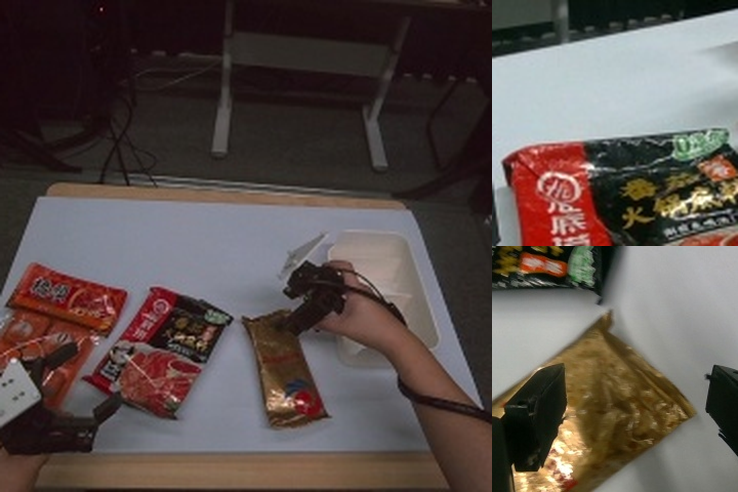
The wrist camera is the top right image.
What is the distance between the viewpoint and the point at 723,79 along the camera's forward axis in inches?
19.18

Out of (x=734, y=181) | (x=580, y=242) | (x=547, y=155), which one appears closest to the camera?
(x=580, y=242)

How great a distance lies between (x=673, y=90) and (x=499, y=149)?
0.18 metres

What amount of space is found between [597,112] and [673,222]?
0.605 ft

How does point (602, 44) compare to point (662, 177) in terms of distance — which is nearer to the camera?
point (662, 177)

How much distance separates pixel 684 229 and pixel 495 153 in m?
0.17

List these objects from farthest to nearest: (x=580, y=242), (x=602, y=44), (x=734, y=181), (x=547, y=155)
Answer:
(x=602, y=44) → (x=547, y=155) → (x=734, y=181) → (x=580, y=242)

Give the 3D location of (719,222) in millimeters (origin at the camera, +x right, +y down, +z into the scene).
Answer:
(56, 54, 247)

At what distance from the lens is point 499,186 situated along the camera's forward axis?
32.3 cm

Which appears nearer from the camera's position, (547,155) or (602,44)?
(547,155)

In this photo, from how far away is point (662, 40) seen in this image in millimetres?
596

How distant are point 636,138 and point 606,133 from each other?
0.07m

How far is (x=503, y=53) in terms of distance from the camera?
89.97 inches

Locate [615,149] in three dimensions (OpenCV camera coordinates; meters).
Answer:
(0.001, 0.017, 0.312)

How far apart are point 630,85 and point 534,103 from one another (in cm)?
9.6

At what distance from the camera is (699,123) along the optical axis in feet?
1.32

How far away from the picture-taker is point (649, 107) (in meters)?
0.43

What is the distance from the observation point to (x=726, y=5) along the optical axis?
151.7cm

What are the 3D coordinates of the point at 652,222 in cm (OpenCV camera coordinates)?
(2.0, 5.4, 25.4)

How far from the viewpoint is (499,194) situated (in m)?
0.31

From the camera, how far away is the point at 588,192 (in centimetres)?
29.0

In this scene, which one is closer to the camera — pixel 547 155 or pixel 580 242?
pixel 580 242

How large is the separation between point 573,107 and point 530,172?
0.14m
